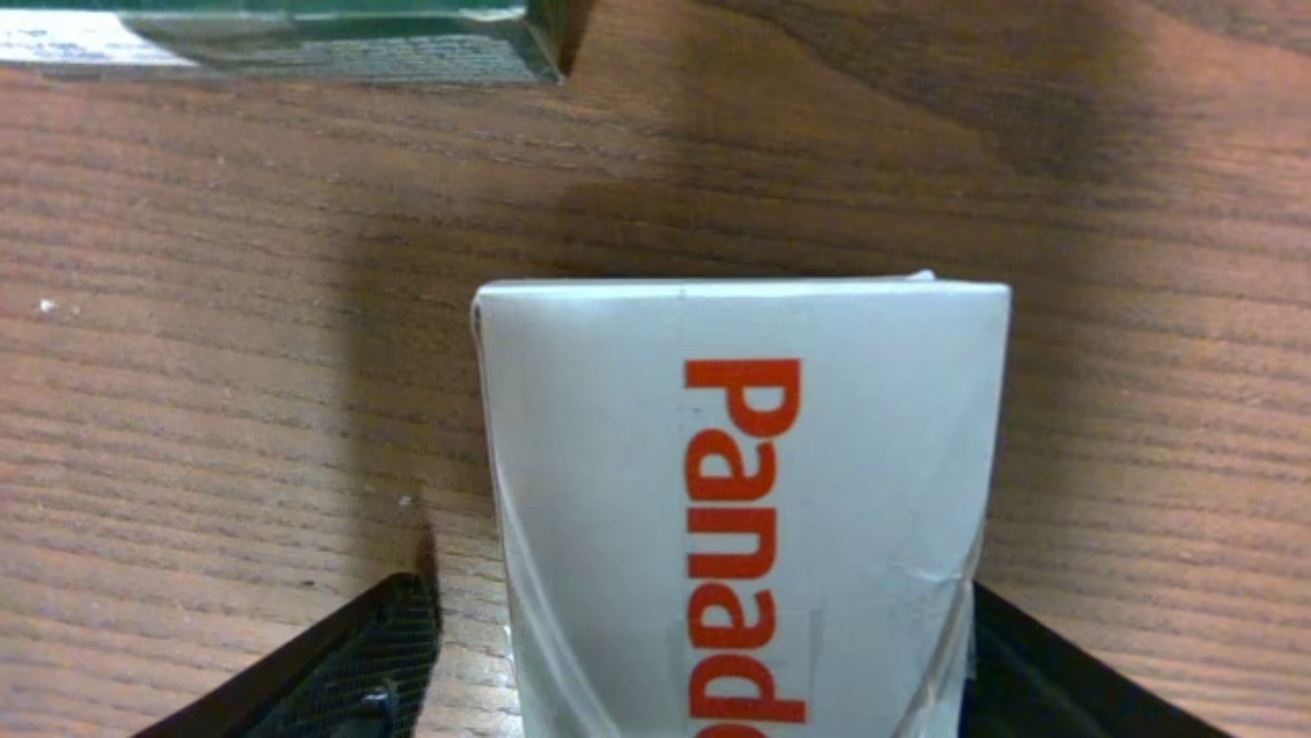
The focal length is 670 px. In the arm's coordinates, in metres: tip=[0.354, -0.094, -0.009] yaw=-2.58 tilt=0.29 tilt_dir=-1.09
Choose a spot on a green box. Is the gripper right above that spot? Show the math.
Green box: at (324, 39)
Going straight down, the gripper lands at: (654, 599)
Gap right in the image: about -0.032 m
Gap up in the image: about 0.070 m
Image right, in the arm's axes = (cos(yaw), sin(yaw)) = (cos(-2.58), sin(-2.58)) = (-0.846, -0.533)
Image up, in the arm's axes = (-sin(yaw), cos(yaw)) = (0.533, -0.846)
Move = gap right * image right + gap up * image up = -0.032 * (-0.846, -0.533) + 0.070 * (0.533, -0.846) = (0.064, -0.042) m
New position = tip + move = (0.354, -0.094) + (0.064, -0.042) = (0.418, -0.136) m
Length of the move = sqrt(0.064^2 + (-0.042)^2) = 0.077 m
Lined up (within 0.02 m)? 0.077 >= 0.02, so no
